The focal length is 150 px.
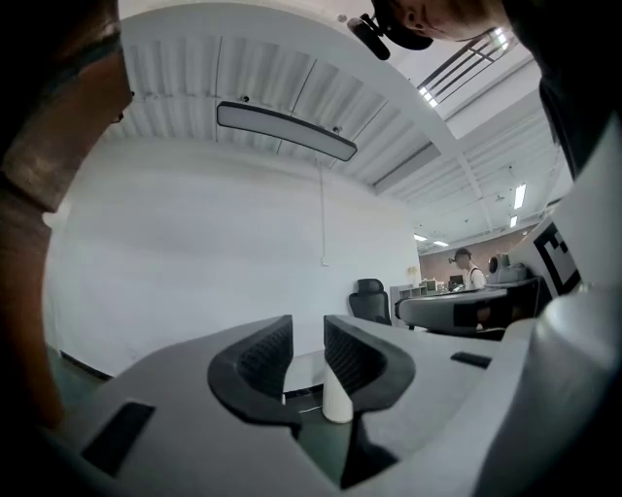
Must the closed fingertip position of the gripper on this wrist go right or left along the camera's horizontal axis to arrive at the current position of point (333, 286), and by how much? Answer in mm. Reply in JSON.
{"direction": "right", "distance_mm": 238}

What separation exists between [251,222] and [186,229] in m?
0.599

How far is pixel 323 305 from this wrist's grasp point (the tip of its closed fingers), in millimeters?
1338

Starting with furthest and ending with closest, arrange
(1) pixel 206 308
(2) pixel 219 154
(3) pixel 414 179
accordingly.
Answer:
(3) pixel 414 179 → (2) pixel 219 154 → (1) pixel 206 308

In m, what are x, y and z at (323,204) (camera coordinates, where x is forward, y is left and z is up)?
(1.722, -0.164, 0.527)

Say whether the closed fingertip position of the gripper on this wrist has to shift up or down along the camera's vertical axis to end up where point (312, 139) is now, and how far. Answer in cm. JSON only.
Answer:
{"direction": "up", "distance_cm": 98.6}

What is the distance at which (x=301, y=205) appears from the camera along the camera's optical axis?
1.601 meters

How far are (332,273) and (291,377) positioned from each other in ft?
3.422

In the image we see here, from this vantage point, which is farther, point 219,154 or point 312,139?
point 219,154

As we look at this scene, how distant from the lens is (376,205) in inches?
85.25

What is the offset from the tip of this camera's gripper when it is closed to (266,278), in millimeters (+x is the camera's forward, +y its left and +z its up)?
(1120, 380, -211)

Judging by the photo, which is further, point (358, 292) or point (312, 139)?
point (358, 292)

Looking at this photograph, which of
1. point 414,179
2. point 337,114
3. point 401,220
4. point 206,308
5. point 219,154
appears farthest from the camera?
point 401,220

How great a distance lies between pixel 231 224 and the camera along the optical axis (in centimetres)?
124.4

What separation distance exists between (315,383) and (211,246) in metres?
1.529

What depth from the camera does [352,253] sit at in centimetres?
166.9

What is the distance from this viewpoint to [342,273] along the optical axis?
1.538 metres

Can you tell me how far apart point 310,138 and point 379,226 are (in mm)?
1531

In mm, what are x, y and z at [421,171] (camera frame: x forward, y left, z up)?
(1729, -1667, 1146)

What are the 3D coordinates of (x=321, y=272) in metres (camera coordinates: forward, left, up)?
(1.444, -0.116, -0.245)

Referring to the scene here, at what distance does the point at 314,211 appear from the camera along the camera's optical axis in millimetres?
1640

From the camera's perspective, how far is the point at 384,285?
172.3 centimetres

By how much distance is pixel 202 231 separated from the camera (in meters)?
1.121

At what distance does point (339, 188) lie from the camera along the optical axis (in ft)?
6.334

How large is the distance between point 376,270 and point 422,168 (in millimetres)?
1650

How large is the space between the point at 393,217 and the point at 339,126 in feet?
5.441

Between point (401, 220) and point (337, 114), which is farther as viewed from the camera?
point (401, 220)
